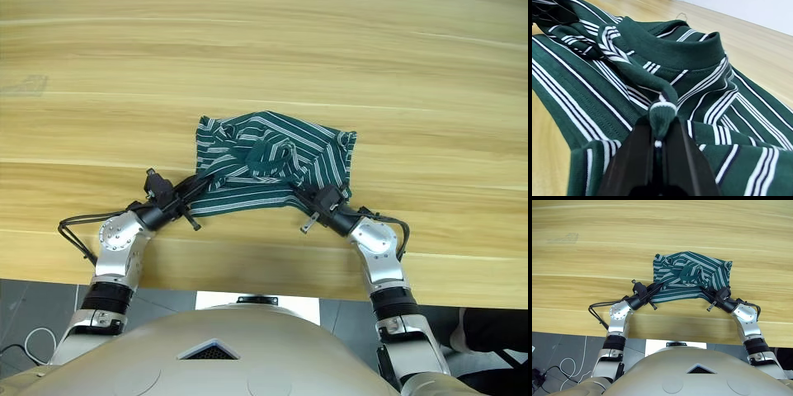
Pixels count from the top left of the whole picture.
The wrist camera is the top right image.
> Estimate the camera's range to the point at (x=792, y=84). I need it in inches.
10.0 in
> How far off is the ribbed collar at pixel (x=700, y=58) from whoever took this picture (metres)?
0.131 m
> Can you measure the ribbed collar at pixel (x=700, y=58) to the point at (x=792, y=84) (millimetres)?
220 mm
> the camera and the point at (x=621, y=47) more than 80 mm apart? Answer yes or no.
yes
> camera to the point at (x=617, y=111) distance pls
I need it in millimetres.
132 mm
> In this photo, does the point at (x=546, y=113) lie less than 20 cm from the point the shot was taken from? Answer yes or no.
yes
